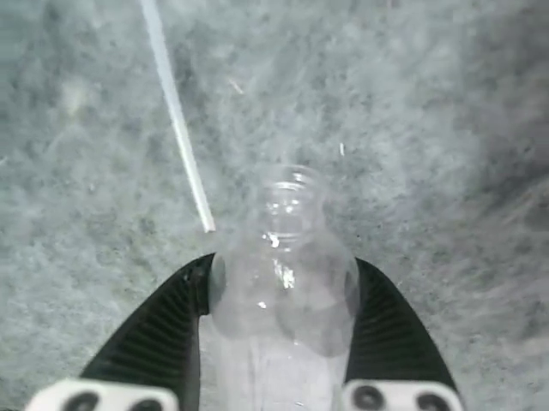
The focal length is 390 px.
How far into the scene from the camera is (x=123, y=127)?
111 mm

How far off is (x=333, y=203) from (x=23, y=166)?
96 mm

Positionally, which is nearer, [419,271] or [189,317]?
[189,317]

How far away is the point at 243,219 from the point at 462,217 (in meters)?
0.068

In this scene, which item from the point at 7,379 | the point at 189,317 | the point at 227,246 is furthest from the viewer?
the point at 7,379

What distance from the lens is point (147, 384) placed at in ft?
0.259

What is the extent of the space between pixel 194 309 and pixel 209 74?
64 millimetres

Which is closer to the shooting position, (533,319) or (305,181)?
(305,181)

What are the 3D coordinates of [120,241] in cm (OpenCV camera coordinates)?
(-5.5, 1.2, 13.2)

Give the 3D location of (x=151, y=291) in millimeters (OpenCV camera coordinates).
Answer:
(-49, 32, 143)

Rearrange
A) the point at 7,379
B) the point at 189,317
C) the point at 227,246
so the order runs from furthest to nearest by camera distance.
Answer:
the point at 7,379 > the point at 227,246 > the point at 189,317

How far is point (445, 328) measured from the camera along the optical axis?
0.147 m

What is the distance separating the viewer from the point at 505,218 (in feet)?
0.393

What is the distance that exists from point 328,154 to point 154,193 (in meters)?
0.055

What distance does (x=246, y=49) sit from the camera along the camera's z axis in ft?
0.326

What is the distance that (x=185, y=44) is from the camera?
0.325ft

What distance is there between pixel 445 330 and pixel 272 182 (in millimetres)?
91

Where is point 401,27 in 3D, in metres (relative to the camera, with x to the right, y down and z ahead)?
(0.029, -0.044, 0.095)

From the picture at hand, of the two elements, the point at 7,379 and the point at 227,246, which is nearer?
the point at 227,246

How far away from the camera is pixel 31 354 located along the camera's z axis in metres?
0.168

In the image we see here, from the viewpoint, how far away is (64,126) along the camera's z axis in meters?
0.112

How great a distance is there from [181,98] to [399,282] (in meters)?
0.094

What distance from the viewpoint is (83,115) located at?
110 mm
